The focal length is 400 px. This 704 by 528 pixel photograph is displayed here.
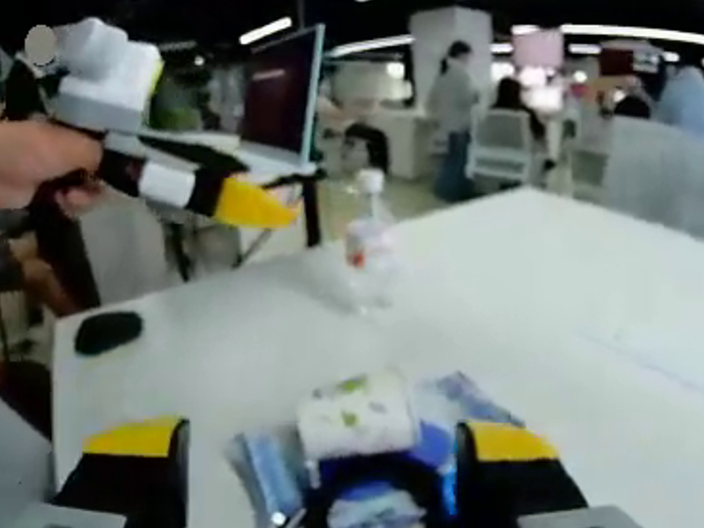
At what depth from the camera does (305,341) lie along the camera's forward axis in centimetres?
46.6

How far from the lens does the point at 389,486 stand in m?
0.27

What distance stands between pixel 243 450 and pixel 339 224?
2958 mm

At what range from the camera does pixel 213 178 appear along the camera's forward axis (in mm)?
236

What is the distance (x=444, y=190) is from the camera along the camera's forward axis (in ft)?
11.90

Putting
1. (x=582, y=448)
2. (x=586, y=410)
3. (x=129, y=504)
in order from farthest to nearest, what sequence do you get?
(x=586, y=410) > (x=582, y=448) > (x=129, y=504)

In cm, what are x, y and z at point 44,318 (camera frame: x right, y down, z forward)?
(-155.3, 30.1, 162.1)

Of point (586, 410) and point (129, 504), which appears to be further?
point (586, 410)

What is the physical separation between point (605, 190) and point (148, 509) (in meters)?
1.36

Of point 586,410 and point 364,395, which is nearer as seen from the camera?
point 364,395

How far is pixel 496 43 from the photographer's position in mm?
4903

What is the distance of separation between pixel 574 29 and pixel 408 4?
96.35 inches

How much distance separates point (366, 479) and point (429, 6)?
6.02 m

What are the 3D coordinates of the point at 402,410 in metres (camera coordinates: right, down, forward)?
(0.037, 0.102, 0.270)

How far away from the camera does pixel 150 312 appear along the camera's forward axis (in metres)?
0.52

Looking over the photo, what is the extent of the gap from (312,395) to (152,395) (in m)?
0.20

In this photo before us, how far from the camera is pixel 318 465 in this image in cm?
27.1

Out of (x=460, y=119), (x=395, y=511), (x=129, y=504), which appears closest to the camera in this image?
(x=129, y=504)

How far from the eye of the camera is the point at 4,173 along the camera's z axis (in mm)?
180

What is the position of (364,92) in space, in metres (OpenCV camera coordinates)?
(0.197, -2.285, 5.091)

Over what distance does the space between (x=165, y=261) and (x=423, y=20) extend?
15.832 feet

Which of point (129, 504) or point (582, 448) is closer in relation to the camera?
point (129, 504)

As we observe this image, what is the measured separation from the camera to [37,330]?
5.242 feet
